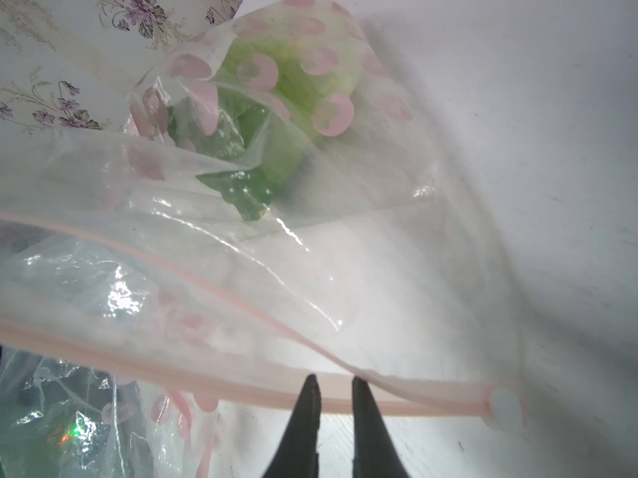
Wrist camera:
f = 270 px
nearer the camera, the spot at (137, 16) or the spot at (483, 458): spot at (483, 458)
measured depth of the spot at (45, 63) (centimeters): 46.1
camera range to the spot at (460, 452) (centimeters): 12.5
viewer distance to the spot at (26, 121) (centimeters): 47.6
the spot at (614, 198) depth (from camera) (centimeters): 11.7
the spot at (363, 457) depth (centimeters): 6.3
